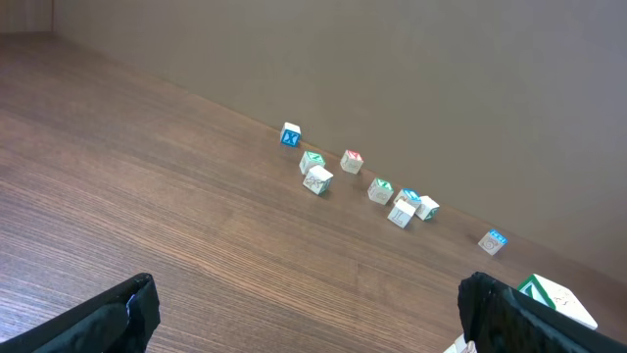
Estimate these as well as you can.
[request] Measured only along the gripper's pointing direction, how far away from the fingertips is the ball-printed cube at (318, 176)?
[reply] 36 centimetres in the pointing direction.
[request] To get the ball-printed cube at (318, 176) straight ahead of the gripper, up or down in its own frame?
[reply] Shift down.
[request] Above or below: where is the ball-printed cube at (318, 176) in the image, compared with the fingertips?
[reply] The ball-printed cube at (318, 176) appears above the fingertips in the image.
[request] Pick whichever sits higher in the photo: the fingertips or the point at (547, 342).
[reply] In the photo, the fingertips appear higher than the point at (547, 342).
